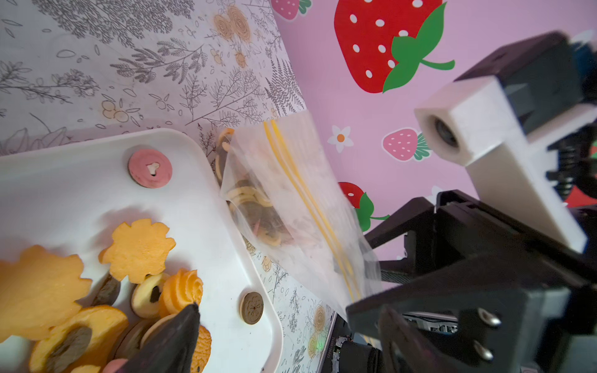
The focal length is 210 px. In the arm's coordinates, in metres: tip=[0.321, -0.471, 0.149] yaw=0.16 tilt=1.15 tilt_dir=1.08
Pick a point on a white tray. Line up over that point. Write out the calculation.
White tray: pixel (69, 191)
Where the gripper would land: (175, 297)
Gap right in the image ≈ -0.070 m
Gap up in the image ≈ 0.063 m
Image right, in the arm's axes = (cos(yaw), sin(yaw)) = (cos(0.16), sin(0.16)) = (0.987, 0.159)
Image up, in the arm's axes = (-sin(yaw), cos(yaw)) = (-0.159, 0.987)
Move = gap right × image right + gap up × image up = -0.070 × (0.987, 0.159) + 0.063 × (-0.159, 0.987) = (-0.079, 0.051) m
New position = tip + move = (0.321, -0.471) + (-0.079, 0.051) = (0.242, -0.420) m
Distance to move = √((-0.079)² + 0.051²) = 0.094 m
Already lined up (within 0.02 m)? 0.094 ≥ 0.02, so no
